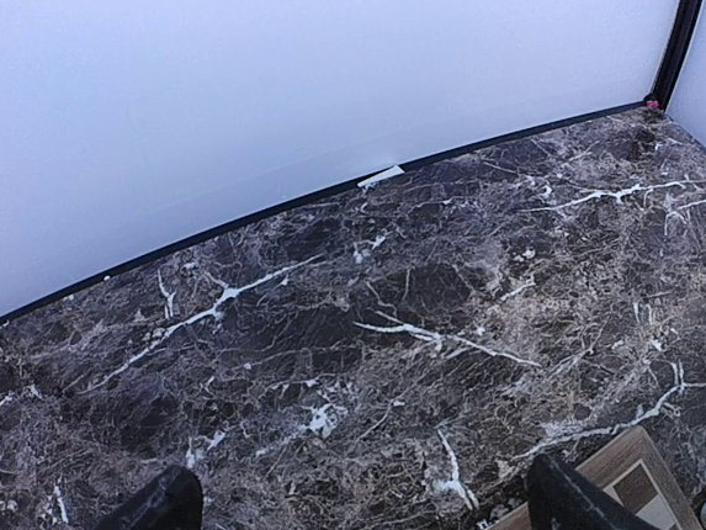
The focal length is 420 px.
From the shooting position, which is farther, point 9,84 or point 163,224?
point 163,224

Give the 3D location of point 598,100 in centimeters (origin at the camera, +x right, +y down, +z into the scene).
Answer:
(40.3, -27.0, 57.9)

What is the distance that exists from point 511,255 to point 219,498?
1.163 feet

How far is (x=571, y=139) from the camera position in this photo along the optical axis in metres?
0.527

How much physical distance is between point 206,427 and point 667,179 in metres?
0.634

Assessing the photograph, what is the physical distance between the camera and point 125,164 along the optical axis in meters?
0.385

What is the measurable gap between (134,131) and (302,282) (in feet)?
0.748

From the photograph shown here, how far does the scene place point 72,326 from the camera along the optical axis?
1.327ft

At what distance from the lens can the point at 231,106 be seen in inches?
15.42

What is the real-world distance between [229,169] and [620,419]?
45.9cm

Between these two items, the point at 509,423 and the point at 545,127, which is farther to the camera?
the point at 545,127

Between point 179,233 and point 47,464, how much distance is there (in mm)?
301

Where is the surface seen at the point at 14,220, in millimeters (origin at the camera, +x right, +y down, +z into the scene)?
(-376, -50, 363)

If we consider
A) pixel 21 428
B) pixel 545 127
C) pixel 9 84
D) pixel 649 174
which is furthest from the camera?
pixel 545 127

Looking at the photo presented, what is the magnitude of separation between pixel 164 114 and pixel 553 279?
16.44 inches

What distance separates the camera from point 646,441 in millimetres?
250

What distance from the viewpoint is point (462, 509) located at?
0.897ft

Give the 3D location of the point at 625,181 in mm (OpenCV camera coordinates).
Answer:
(357, -109, 469)

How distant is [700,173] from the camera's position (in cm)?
47.3

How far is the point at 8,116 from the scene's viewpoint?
290 millimetres

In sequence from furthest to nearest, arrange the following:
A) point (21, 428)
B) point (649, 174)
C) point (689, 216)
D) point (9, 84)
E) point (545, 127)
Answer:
point (545, 127) > point (649, 174) > point (689, 216) > point (21, 428) > point (9, 84)

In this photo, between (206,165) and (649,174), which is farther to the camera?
(649,174)

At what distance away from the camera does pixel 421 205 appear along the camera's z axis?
46.6cm
